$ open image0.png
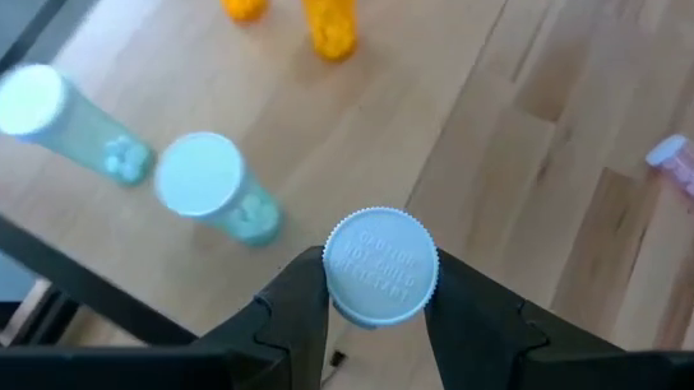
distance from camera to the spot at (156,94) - 7.9 inches.
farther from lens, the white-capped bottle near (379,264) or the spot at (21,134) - The spot at (21,134).
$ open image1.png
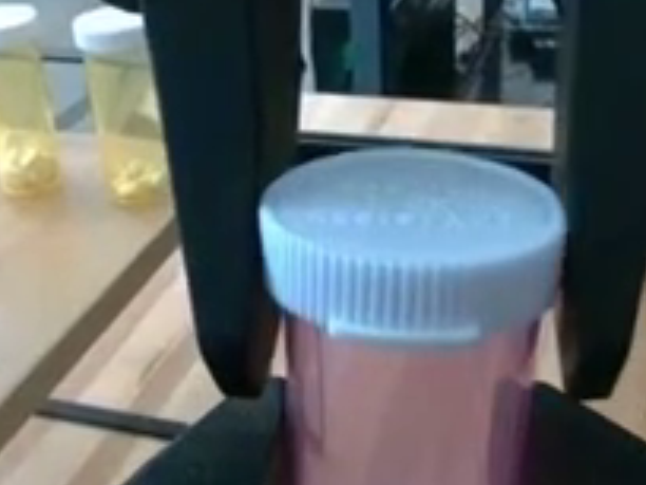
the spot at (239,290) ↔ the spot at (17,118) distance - 10.3 inches.
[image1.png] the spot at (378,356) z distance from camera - 3.6 inches.
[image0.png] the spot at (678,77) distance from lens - 13.3 inches.
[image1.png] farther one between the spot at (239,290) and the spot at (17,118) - The spot at (17,118).
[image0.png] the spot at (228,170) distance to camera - 4.8 inches.
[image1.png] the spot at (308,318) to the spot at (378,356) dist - 0.3 inches.
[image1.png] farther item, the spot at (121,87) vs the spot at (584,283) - The spot at (121,87).
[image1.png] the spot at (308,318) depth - 3.7 inches.
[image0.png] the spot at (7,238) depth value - 5.9 inches.
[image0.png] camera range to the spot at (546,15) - 14.3 inches.
